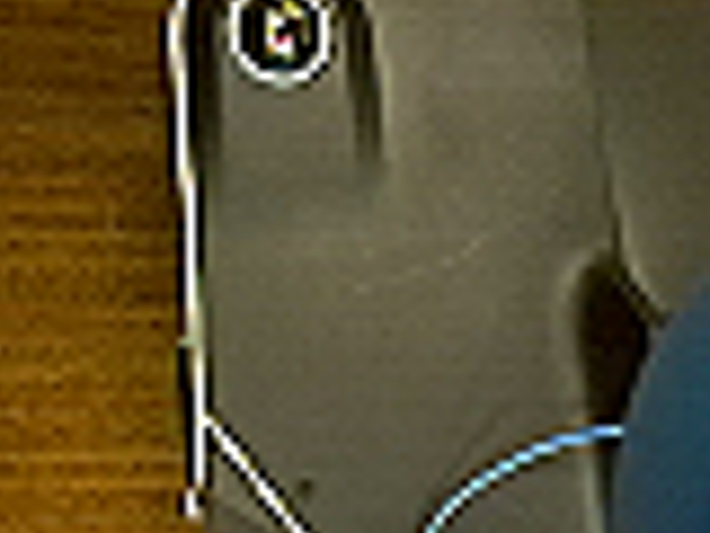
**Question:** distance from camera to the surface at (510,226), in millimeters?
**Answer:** 433mm, roughly.

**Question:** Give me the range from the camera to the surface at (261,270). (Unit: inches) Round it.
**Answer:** 17in from the camera.

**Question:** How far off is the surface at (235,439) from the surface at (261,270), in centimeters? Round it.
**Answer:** My estimate is 9cm.

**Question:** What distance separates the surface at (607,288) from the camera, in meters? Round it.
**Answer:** It's 0.43m away.

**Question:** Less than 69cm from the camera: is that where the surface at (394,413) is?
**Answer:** Yes

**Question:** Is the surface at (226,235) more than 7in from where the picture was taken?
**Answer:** Yes

